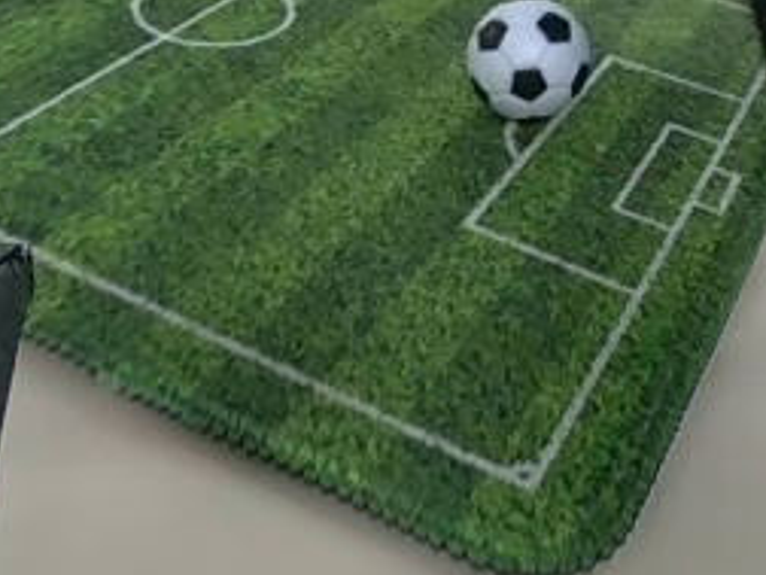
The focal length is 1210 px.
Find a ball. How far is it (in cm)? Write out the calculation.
Pixel: (533, 53)
Endpoints: (494, 10), (567, 107)
Apparent size = √((567 − 494)² + (107 − 10)²) = 121 px
Real size ≈ 2.3 cm
Depth = focal length × real size ÷ apparent size = 1210 × 2.3 ÷ 121 = 23.0 cm
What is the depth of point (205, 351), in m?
0.165
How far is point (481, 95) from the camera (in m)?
0.230
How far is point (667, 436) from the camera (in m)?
0.161
